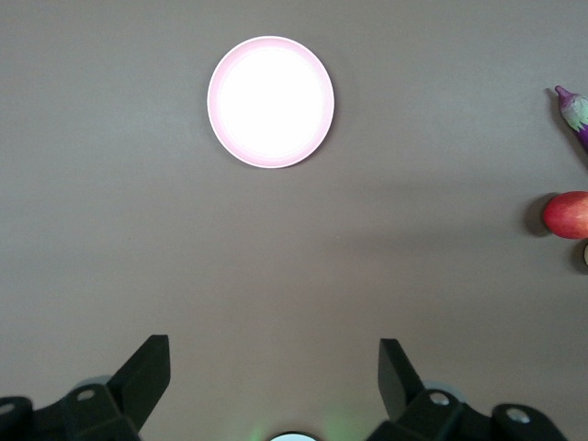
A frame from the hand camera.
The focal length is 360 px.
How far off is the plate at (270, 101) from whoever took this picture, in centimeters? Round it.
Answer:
57 cm
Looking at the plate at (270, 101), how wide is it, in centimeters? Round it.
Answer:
20 cm
